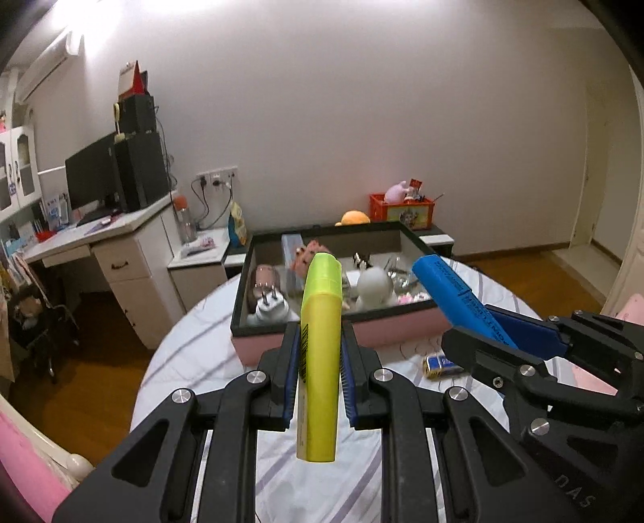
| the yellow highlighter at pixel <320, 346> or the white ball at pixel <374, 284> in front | The yellow highlighter. |
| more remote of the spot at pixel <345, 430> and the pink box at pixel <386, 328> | The pink box at pixel <386, 328>. |
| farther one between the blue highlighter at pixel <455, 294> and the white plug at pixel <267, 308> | The white plug. |
